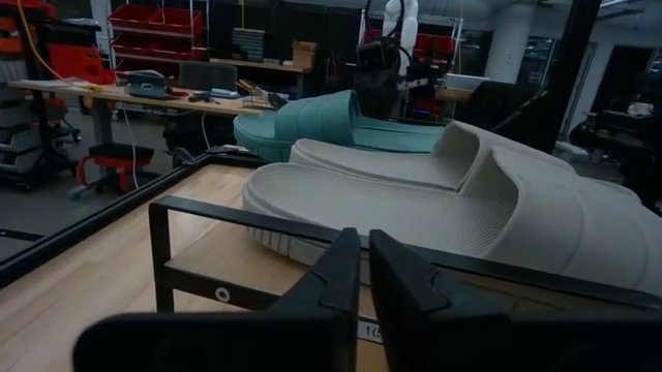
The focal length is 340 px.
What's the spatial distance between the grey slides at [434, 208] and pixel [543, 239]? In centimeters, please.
roughly 7 cm
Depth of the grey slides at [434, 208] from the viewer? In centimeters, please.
roughly 20 cm
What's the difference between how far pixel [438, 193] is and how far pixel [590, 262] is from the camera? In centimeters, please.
roughly 9 cm
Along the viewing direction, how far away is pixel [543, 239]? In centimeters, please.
roughly 13 cm
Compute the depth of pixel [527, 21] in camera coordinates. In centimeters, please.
roughly 422 cm
